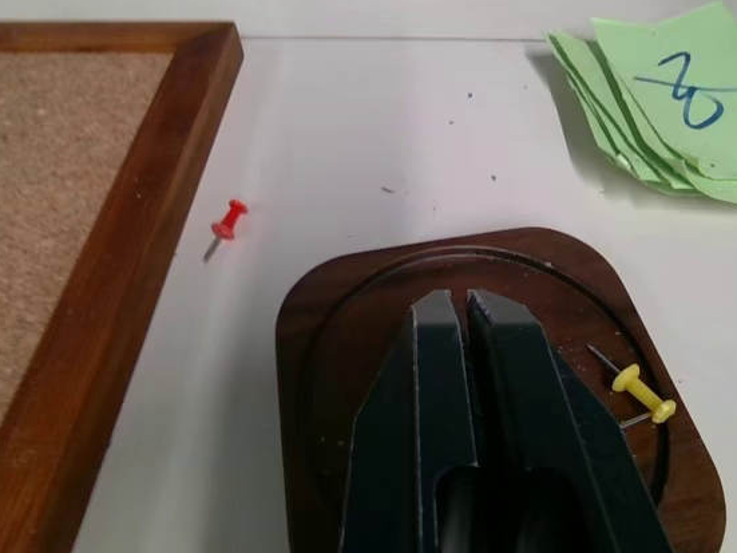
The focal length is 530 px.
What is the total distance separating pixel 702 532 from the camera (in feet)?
0.379

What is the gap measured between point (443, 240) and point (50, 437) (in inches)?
4.59

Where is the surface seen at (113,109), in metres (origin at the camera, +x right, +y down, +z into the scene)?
(-0.096, -0.063, 0.196)

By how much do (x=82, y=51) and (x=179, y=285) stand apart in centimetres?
12.9

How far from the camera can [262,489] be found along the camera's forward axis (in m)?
0.125

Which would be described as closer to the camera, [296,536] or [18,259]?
[296,536]

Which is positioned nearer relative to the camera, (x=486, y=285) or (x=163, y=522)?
(x=163, y=522)

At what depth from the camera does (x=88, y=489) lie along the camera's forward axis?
12.8 centimetres

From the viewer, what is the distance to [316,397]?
13.0 cm

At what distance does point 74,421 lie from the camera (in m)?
0.128

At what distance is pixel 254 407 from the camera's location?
0.138m

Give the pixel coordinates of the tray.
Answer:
(355,354)

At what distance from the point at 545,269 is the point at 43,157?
0.564 feet

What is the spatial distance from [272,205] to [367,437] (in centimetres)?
12.6

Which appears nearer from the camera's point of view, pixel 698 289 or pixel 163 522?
pixel 163 522

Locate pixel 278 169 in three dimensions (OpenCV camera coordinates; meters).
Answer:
(-0.032, -0.038, 0.188)

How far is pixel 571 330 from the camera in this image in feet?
0.475

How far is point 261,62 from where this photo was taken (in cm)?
22.3
